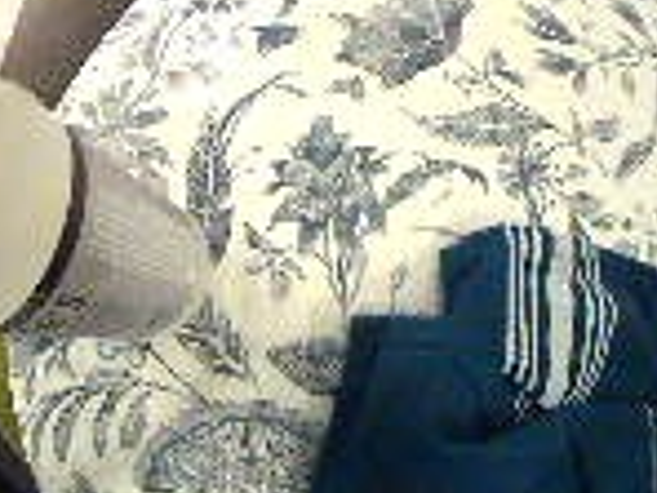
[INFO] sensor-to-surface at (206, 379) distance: 17 centimetres.
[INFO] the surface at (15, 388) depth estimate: 17 centimetres.
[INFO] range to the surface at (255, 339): 18 centimetres.
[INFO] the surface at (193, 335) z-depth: 18 centimetres.
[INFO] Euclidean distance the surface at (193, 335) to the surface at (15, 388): 16 centimetres.
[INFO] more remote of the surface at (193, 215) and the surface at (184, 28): The surface at (184, 28).
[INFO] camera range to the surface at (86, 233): 8 centimetres.
